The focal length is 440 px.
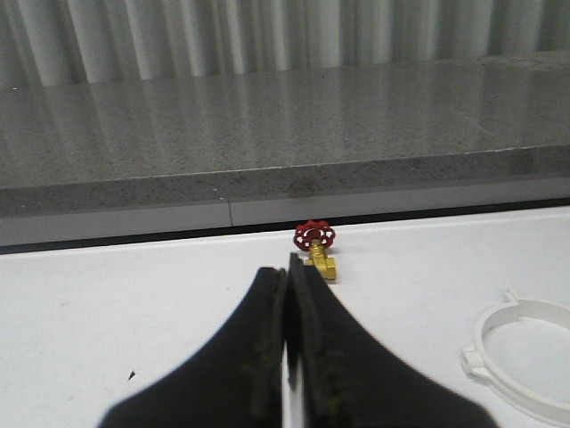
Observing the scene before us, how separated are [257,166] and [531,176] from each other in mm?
364

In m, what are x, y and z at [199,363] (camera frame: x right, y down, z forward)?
(-0.014, 0.027, 0.071)

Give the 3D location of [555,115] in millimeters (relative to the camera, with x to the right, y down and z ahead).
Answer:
(393, -115, 642)

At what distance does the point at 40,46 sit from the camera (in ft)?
3.392

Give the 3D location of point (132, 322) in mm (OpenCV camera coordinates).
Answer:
(-161, 134, 461)

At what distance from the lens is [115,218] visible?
1.920ft

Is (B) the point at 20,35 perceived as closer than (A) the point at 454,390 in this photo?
No

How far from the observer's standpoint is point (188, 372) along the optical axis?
6.8 cm

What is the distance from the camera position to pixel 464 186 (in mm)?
581

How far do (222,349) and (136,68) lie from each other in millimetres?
1091

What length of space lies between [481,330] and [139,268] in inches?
15.32

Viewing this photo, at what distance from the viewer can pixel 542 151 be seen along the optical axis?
1.834 feet

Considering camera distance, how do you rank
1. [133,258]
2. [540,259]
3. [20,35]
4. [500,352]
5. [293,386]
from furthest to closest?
[20,35] > [133,258] > [540,259] > [500,352] > [293,386]

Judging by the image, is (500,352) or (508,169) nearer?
(500,352)

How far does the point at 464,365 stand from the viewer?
0.378 metres

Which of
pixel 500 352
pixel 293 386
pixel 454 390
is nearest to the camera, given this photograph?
pixel 293 386

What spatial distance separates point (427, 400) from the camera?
0.062m

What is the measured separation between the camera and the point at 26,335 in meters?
0.455

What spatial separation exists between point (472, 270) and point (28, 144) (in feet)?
2.212

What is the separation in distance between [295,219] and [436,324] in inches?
9.50

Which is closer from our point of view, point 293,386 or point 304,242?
point 293,386

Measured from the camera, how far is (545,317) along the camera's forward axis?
42.3 centimetres

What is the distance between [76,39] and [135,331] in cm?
83.0
